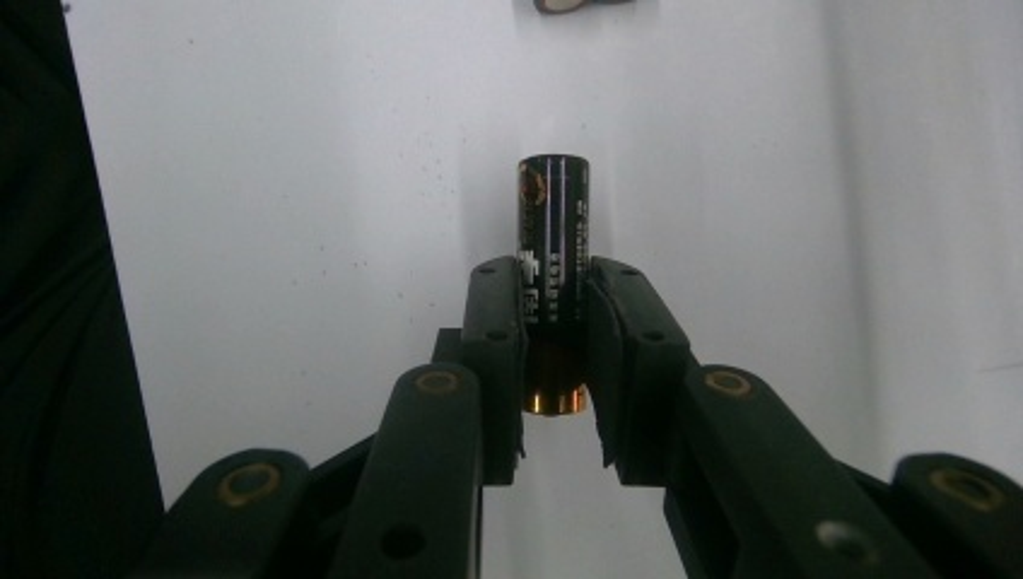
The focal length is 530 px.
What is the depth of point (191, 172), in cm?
12.9
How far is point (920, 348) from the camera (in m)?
0.134
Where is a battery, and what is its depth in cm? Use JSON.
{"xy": [551, 174], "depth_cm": 9.7}
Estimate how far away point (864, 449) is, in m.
0.136
